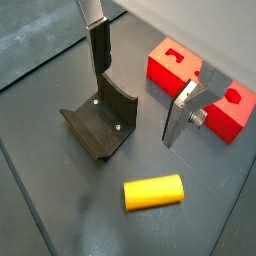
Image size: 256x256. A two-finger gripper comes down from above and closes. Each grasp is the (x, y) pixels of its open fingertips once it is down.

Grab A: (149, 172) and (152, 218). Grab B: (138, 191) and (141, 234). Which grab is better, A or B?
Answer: A

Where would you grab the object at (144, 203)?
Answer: [[149, 174], [156, 215]]

